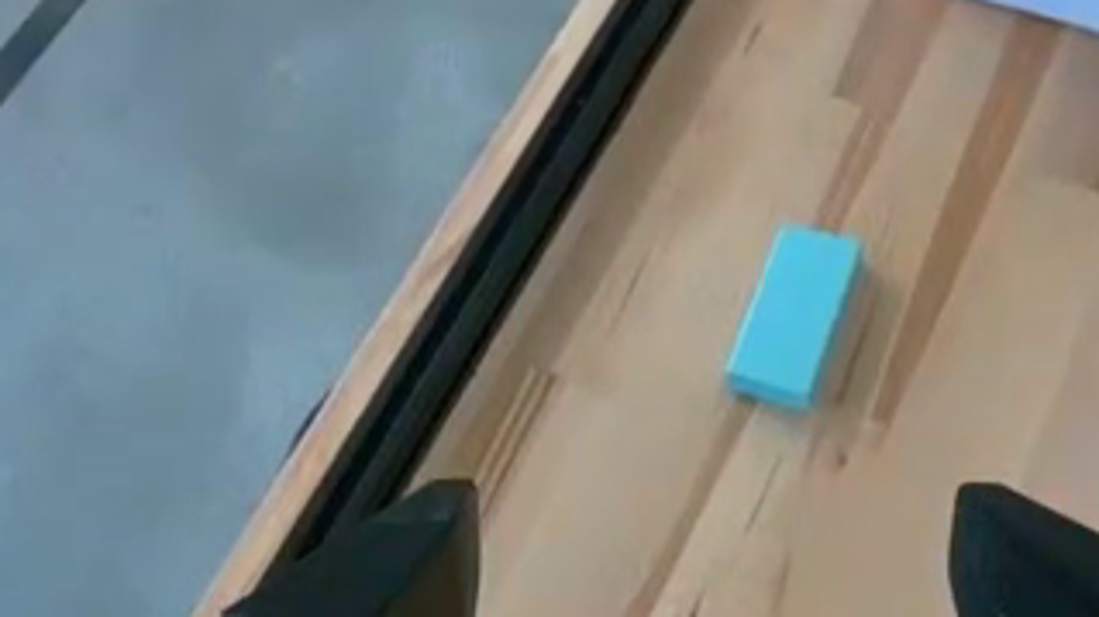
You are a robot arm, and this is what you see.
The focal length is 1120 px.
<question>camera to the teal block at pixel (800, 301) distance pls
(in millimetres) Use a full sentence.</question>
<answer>Seen from the camera, the teal block at pixel (800, 301) lies at a depth of 378 mm.</answer>
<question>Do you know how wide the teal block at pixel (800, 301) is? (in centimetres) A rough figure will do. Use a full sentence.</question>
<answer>The span of the teal block at pixel (800, 301) from edge to edge is 3 cm.</answer>
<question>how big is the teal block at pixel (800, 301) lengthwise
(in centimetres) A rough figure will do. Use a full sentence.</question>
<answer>A ruler laid along the teal block at pixel (800, 301) would read about 6 cm.</answer>
